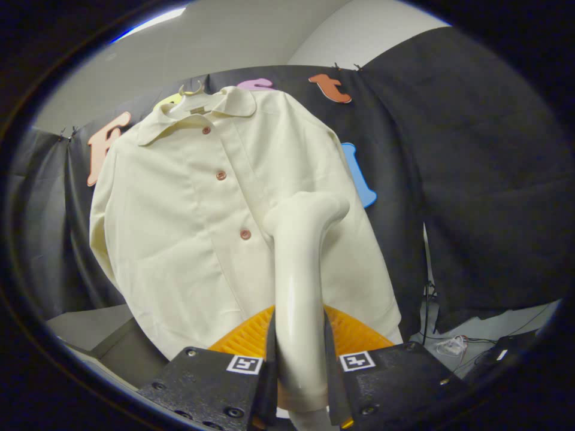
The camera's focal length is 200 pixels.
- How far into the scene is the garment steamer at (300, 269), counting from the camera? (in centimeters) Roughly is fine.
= 12
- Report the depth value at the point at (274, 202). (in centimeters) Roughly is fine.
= 28
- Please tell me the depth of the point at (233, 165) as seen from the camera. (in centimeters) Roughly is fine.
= 28
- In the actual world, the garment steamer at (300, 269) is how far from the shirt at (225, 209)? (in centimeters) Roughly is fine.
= 17
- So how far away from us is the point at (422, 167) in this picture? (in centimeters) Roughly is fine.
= 70
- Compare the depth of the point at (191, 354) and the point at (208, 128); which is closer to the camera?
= point at (191, 354)
